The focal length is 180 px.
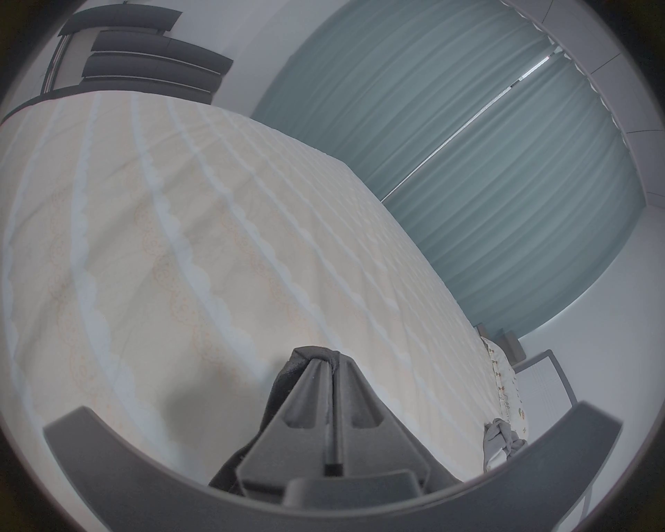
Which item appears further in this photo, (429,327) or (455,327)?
(455,327)

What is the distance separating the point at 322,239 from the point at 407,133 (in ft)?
4.21

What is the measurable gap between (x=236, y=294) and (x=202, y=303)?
0.094 feet

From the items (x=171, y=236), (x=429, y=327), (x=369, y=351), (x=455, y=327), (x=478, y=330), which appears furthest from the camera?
(x=478, y=330)

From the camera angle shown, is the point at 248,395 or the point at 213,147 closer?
the point at 248,395

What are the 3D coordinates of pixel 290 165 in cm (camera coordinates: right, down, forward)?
(-9.6, -23.3, 37.5)

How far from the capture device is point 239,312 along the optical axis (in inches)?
4.90

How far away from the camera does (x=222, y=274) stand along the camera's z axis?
0.13m

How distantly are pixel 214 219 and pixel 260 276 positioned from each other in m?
0.07

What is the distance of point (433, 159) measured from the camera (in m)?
1.02

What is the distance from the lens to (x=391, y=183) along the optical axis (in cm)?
119.6

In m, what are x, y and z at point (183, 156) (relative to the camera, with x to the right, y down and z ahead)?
(-0.188, -0.139, 0.163)

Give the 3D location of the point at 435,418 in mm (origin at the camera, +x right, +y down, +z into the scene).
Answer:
(154, 228, 193)

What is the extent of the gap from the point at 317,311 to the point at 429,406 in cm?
22.5

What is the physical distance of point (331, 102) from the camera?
1.15 meters

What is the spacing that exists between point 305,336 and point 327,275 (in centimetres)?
9.0

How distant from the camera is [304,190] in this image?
0.34 metres

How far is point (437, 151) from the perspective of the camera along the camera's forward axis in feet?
3.23

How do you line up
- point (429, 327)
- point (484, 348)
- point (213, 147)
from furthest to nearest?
point (484, 348) > point (429, 327) > point (213, 147)

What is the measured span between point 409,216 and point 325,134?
947 mm

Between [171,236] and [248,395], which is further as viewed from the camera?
[171,236]

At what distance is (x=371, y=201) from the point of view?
2.573 ft

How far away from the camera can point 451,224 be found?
110.4 cm
